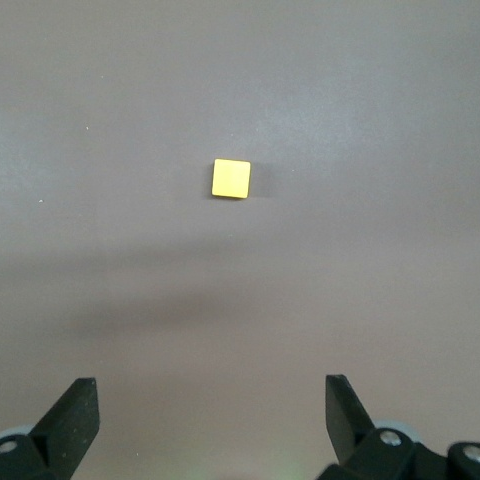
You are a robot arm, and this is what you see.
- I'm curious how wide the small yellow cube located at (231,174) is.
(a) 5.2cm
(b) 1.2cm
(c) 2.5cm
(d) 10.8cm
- a
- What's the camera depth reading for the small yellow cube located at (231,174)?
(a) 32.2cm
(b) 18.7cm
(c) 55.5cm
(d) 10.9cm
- c
